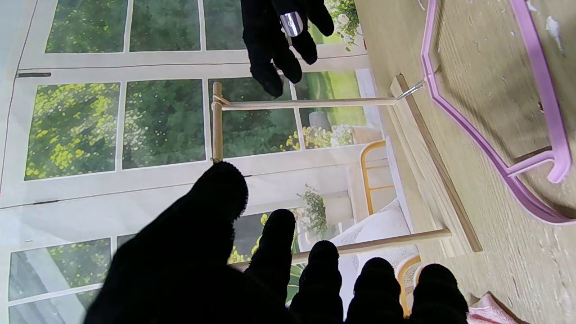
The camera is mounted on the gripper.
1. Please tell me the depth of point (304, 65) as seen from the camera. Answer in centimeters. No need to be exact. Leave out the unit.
67
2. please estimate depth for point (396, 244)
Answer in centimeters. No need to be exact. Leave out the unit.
38
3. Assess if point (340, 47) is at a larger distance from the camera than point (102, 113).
yes
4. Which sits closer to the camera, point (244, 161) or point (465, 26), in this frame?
point (465, 26)
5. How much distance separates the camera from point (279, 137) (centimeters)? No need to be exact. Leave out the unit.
62
